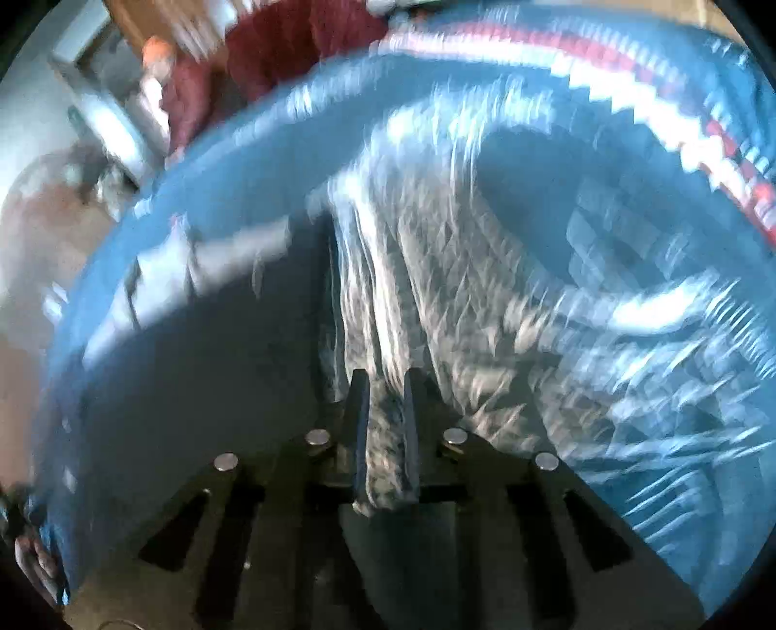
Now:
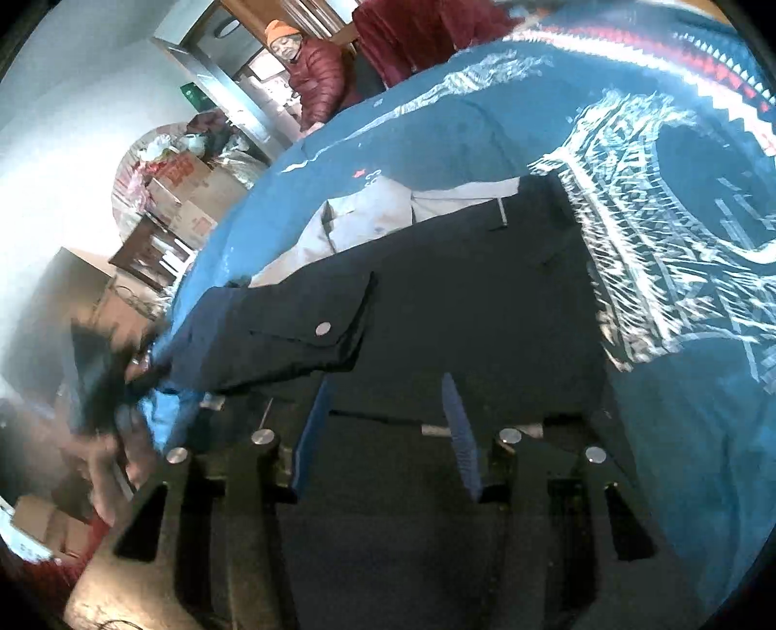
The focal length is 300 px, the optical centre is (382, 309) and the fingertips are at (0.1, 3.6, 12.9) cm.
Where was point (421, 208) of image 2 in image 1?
[195, 267]
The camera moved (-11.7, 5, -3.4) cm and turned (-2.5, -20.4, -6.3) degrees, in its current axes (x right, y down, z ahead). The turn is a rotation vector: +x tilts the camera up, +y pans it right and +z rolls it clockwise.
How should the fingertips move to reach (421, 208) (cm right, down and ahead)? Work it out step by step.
Same point in image 1: (195, 267)
Lens distortion: too large to triangulate
Depth ≈ 31.5 cm
Right of the camera ≈ 4.3 cm
Down from the camera ≈ -11.2 cm
From the fingertips = (right, down, depth) - fingertips = (4.3, -11.2, 31.5) - (0.1, 3.6, 12.9) = (4.2, -14.8, 18.6) cm
Would the fingertips close on that exact spot? no
